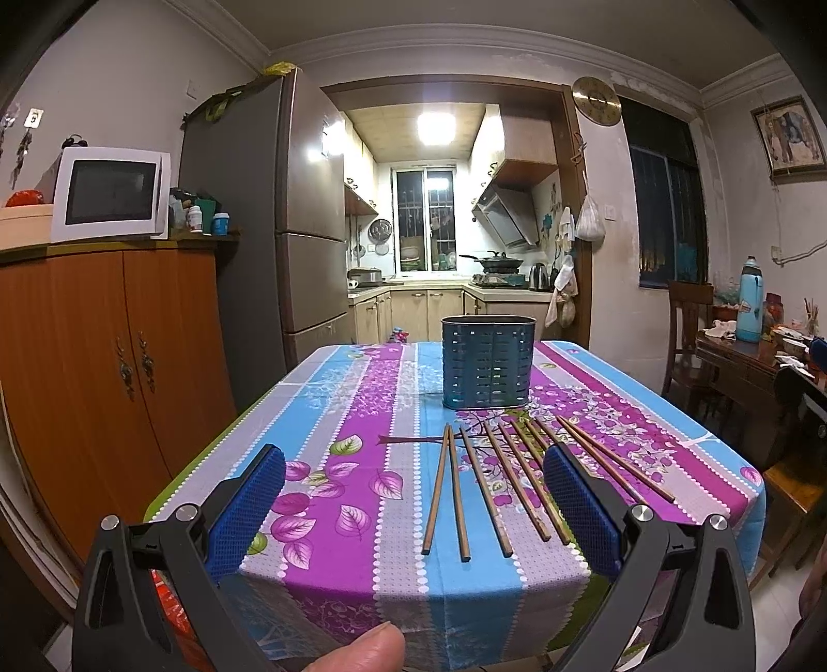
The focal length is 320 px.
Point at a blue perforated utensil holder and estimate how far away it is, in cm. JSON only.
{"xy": [486, 351], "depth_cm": 46.8}
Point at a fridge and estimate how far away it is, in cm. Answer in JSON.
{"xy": [262, 159], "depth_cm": 88.9}
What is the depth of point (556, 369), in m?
0.662
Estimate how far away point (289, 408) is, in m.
0.513
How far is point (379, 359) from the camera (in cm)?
78.2
